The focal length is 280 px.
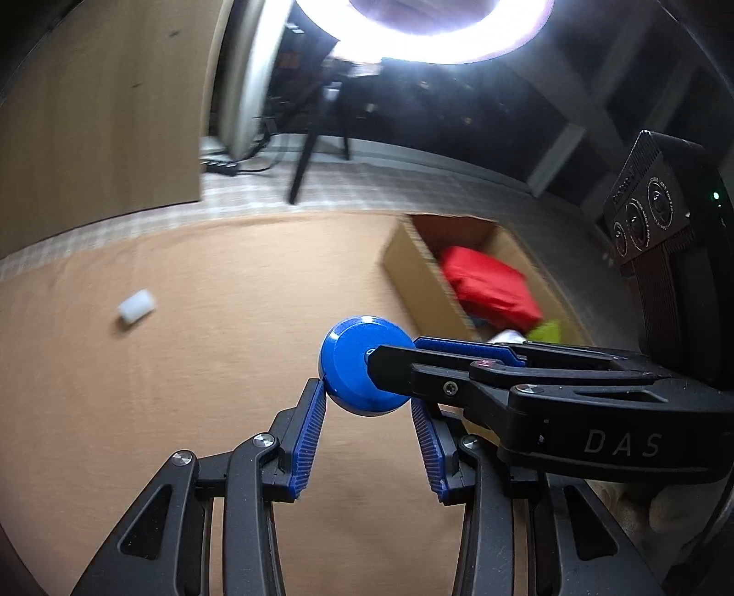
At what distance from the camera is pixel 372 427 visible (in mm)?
200

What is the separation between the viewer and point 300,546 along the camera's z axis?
0.13 m

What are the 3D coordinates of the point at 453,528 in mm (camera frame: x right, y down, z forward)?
(66, 170, 167)

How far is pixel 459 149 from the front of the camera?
0.58m

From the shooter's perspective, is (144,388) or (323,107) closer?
(144,388)

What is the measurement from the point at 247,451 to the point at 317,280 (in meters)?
0.20

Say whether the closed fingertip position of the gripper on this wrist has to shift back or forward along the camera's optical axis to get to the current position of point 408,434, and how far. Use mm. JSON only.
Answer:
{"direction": "forward", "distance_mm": 75}

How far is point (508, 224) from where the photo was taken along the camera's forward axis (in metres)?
0.52

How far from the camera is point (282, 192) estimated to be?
1.076 ft

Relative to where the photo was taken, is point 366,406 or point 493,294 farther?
point 493,294

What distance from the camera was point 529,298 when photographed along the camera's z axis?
0.788 feet

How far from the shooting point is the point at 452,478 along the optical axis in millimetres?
65

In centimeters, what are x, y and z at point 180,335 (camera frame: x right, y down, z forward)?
(-14.7, 1.8, 18.5)

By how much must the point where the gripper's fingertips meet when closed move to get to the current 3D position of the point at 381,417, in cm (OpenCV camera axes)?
(1.0, 4.6, 7.6)

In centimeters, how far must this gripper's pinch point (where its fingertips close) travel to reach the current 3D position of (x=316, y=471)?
9.0

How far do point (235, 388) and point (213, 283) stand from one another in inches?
3.87

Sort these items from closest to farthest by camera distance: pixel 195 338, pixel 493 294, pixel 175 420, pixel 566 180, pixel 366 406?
pixel 366 406 < pixel 175 420 < pixel 195 338 < pixel 493 294 < pixel 566 180

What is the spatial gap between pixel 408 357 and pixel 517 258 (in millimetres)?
295

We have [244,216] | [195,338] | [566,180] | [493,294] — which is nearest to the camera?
[195,338]

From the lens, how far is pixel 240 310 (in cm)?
21.7

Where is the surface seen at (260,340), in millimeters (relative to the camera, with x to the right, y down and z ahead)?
(-85, 21, 209)

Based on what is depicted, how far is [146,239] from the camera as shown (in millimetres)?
217

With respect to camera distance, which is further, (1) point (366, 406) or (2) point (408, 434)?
(2) point (408, 434)

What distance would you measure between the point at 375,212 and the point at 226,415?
0.30m

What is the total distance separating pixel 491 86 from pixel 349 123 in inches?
13.72

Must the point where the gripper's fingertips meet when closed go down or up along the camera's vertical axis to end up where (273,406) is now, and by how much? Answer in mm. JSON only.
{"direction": "down", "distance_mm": 32}

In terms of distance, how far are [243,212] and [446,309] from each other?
0.24 meters
